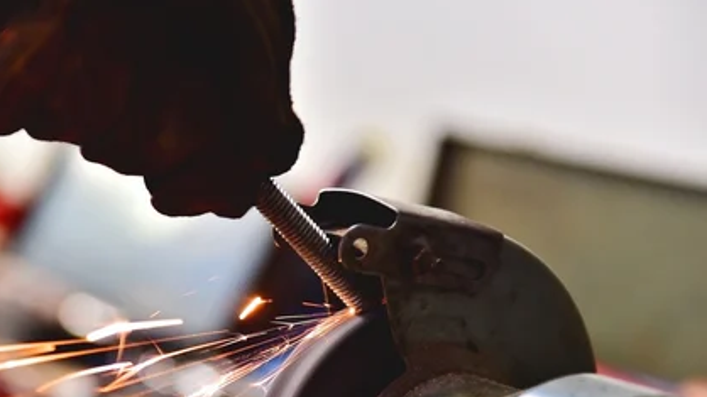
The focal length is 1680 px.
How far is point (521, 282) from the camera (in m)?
0.690
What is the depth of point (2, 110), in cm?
58.8
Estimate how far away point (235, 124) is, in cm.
62.8
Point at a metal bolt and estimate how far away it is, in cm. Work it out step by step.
Location: (306, 242)
Endpoints: (261, 186), (362, 308)
Apparent span = sqrt((362 - 261)**2 + (308 - 186)**2) = 158 px
Physical span ~ 6.2 cm
Distance from the camera = focal length * physical span / apparent span = 1680 * 6.2 / 158 = 65.9 cm
